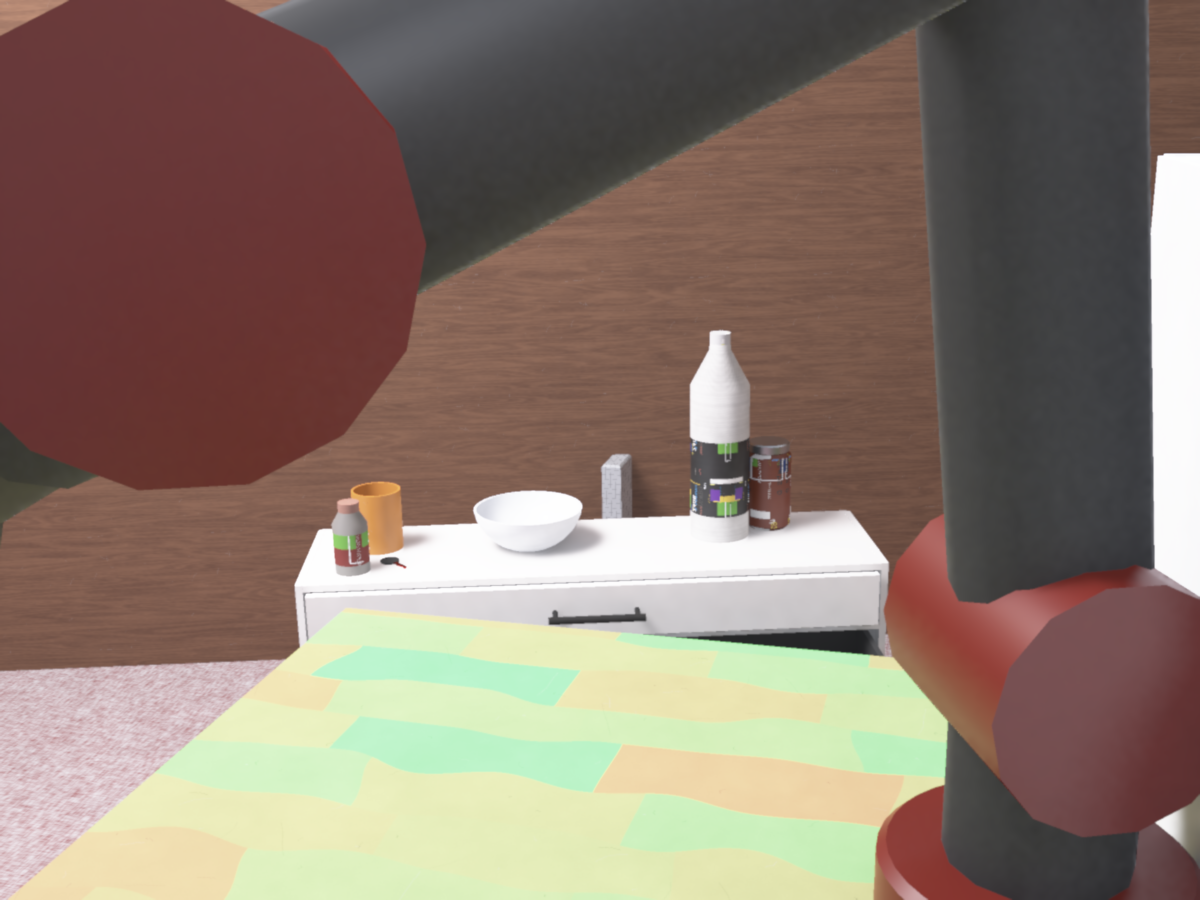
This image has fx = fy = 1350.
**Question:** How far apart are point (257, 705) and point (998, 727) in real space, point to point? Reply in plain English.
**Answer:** Straight line: 452 millimeters.

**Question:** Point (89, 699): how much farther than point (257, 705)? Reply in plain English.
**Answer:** by 1833 millimeters

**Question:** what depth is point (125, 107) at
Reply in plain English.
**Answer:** That's 254 millimeters.

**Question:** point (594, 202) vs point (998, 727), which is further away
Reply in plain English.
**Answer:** point (594, 202)

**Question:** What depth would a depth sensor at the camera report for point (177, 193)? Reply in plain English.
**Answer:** 260 millimeters from the camera.

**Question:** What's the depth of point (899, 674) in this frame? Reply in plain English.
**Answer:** I'd estimate 793 millimeters.

